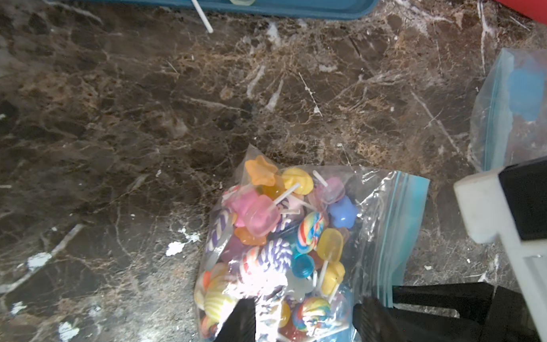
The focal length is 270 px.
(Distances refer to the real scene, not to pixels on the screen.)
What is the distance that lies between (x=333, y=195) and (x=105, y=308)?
15.0cm

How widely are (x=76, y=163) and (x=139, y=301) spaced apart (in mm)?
81

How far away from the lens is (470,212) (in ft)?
0.384

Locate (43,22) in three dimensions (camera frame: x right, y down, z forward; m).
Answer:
(-0.118, -0.073, 0.153)

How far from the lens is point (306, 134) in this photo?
0.198 meters

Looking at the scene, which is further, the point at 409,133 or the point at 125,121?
the point at 409,133

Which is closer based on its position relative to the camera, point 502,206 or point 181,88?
point 502,206

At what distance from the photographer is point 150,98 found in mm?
168

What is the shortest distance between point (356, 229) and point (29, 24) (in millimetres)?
222

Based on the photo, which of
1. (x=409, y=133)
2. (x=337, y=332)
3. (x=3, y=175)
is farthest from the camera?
(x=409, y=133)

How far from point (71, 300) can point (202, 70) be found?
14.1cm

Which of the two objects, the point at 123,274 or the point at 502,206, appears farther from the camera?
the point at 123,274

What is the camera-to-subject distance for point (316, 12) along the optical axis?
18.3cm

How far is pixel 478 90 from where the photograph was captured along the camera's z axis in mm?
250

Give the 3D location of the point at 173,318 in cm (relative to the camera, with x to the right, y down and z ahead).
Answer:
(-6.0, 8.4, 17.6)

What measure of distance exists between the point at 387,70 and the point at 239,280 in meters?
0.191

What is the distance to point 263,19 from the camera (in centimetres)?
18.6

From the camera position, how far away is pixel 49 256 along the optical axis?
0.158m

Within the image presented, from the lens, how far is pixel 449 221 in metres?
0.244

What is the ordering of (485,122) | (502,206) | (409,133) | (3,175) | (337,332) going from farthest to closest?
1. (485,122)
2. (409,133)
3. (337,332)
4. (3,175)
5. (502,206)

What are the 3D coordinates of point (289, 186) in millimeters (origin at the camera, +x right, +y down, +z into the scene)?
(11, 9, 173)

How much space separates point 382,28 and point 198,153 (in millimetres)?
178

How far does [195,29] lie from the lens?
6.83 inches
